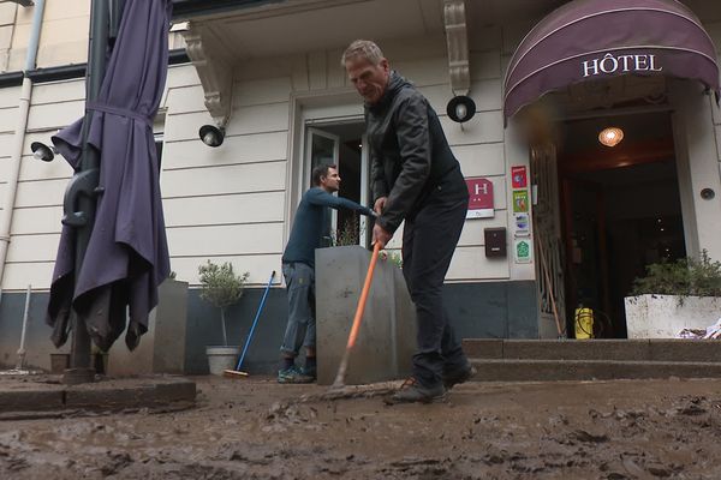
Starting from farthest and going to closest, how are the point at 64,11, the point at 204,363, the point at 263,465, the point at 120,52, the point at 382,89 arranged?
1. the point at 64,11
2. the point at 204,363
3. the point at 120,52
4. the point at 382,89
5. the point at 263,465

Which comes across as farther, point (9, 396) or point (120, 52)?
point (120, 52)

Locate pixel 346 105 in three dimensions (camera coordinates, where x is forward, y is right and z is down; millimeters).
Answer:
(7363, -174, -1701)

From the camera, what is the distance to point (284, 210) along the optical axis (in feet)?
23.0

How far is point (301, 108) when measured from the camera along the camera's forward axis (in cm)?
752

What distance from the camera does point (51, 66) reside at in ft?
27.8

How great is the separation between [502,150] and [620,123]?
10.6 feet

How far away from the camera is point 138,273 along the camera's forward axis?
342cm

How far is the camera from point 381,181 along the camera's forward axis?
3559 millimetres

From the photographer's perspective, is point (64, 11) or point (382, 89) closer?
point (382, 89)

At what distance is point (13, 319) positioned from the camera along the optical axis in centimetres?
768

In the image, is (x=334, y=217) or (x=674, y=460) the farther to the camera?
(x=334, y=217)

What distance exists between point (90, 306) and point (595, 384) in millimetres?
3066

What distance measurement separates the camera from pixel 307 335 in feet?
17.5

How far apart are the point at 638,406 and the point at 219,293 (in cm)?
492

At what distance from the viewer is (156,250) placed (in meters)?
3.54

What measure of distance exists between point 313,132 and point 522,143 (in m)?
2.67

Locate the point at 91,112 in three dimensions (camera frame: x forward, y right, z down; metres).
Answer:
(3.53, -1.62, -0.77)

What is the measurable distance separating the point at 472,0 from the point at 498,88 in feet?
3.23

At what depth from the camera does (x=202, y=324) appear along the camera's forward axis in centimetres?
699

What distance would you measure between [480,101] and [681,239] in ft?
22.8

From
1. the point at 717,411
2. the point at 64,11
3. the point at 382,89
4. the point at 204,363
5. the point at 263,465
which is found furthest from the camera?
the point at 64,11

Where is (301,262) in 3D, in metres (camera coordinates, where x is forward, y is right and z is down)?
(5.33, -0.54, 0.20)
